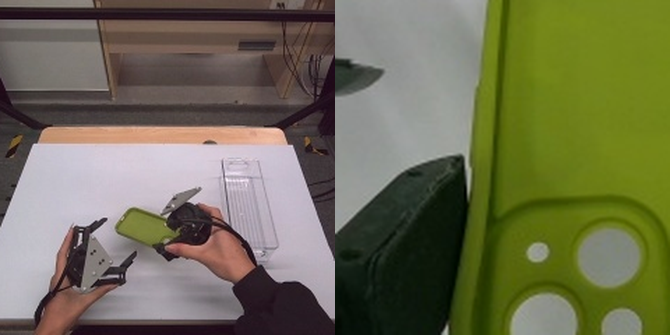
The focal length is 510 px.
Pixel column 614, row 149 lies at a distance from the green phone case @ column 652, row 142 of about 0.3 inches.
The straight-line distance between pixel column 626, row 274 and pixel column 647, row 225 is 0.4 inches.
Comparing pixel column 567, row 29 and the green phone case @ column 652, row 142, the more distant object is pixel column 567, row 29.
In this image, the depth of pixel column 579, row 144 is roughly 3.8 inches.
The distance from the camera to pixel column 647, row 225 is 3.4 inches.
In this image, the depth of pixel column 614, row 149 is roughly 3.8 inches.
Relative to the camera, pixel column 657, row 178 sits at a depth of 3.6 inches.
